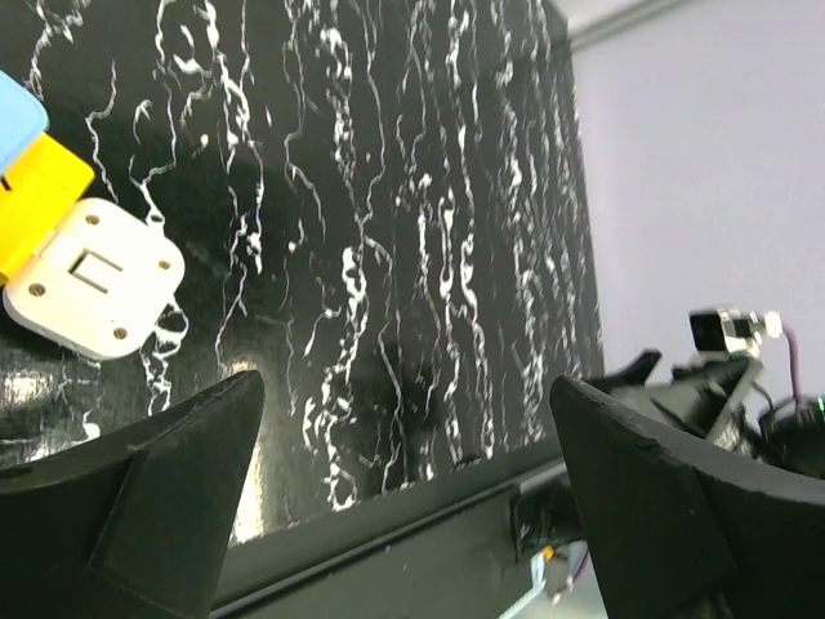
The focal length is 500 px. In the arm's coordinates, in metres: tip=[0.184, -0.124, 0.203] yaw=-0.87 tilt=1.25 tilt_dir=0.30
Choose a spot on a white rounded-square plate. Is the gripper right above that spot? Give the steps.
White rounded-square plate: at (90, 277)
Going straight down, the gripper lands at: (133, 390)
Error right in the picture ~ -0.042 m
Error up in the picture ~ 0.047 m
Picture right, in the arm's axes = (cos(yaw), sin(yaw)) = (cos(-0.87), sin(-0.87)) = (0.645, -0.764)
Picture up, in the arm's axes = (-sin(yaw), cos(yaw)) = (0.764, 0.645)
Move = error right * picture right + error up * picture up = -0.042 * (0.645, -0.764) + 0.047 * (0.764, 0.645) = (0.009, 0.062) m
New position = tip + move = (0.184, -0.124) + (0.009, 0.062) = (0.193, -0.062) m
Distance to move = sqrt(0.009**2 + 0.062**2) = 0.063 m
Lined up (within 0.02 m)? 0.063 >= 0.02, so no
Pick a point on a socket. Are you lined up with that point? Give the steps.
Socket: at (41, 194)
Going straight down, the gripper lands at: (133, 390)
Error right in the picture ~ -0.067 m
Error up in the picture ~ 0.074 m
Picture right, in the arm's axes = (cos(yaw), sin(yaw)) = (cos(-0.87), sin(-0.87)) = (0.645, -0.764)
Picture up, in the arm's axes = (-sin(yaw), cos(yaw)) = (0.764, 0.645)
Move = error right * picture right + error up * picture up = -0.067 * (0.645, -0.764) + 0.074 * (0.764, 0.645) = (0.013, 0.099) m
New position = tip + move = (0.184, -0.124) + (0.013, 0.099) = (0.197, -0.025) m
Distance to move = sqrt(0.013**2 + 0.099**2) = 0.100 m
Lined up (within 0.02 m)? 0.100 >= 0.02, so no
